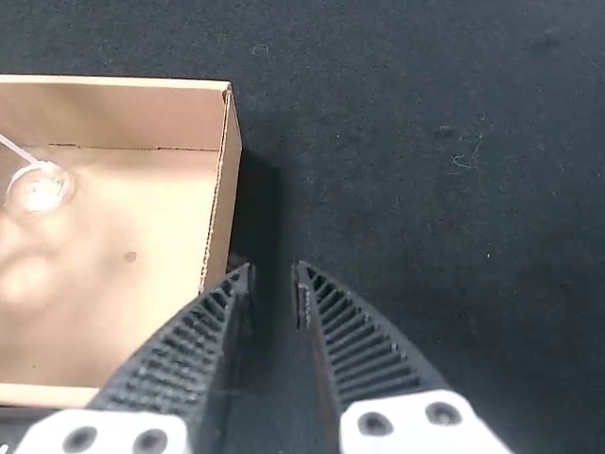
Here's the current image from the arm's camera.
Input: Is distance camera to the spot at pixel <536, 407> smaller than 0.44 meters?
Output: yes
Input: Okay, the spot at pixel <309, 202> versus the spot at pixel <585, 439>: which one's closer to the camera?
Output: the spot at pixel <585, 439>
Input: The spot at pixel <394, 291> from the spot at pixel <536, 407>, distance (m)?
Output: 0.077 meters
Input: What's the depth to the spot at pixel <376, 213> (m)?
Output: 0.234 meters
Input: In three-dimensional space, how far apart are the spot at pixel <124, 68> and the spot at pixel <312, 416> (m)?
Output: 0.248 meters
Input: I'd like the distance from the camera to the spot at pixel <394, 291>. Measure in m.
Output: 0.214 meters
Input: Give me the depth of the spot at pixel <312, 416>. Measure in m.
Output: 0.192 meters
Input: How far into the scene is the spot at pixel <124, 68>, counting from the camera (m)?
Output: 0.292 meters
